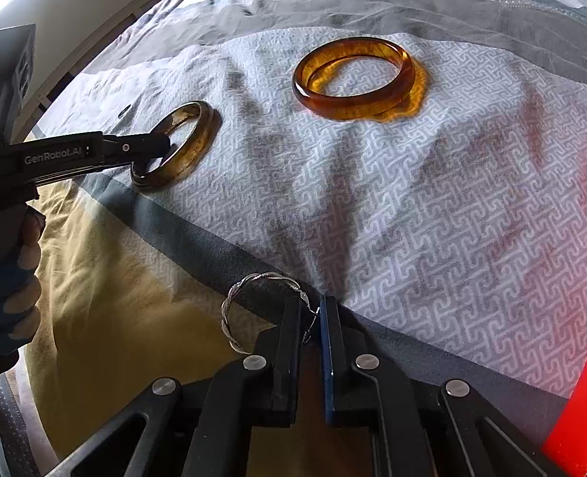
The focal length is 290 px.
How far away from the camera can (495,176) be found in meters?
0.101

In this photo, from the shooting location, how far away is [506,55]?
0.123 meters

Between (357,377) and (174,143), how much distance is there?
18.8 centimetres

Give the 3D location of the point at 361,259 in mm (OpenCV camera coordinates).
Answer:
(26, 8, 108)

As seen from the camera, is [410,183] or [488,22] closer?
[410,183]

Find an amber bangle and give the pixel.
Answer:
(358, 79)

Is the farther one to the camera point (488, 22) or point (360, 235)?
point (488, 22)

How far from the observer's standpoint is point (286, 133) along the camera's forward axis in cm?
15.2

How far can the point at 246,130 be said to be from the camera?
160mm

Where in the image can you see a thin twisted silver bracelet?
(224,315)

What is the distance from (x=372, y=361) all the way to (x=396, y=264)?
0.128 ft

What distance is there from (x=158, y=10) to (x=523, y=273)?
989 millimetres

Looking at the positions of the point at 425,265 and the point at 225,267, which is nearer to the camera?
the point at 425,265

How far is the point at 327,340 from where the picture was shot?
89mm

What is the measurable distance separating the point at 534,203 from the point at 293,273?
0.349 feet

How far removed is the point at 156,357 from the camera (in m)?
0.119

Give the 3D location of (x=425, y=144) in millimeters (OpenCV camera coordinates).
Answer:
(60, -43, 118)

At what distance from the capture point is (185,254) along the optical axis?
0.140 metres

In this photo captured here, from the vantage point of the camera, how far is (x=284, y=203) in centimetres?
12.9
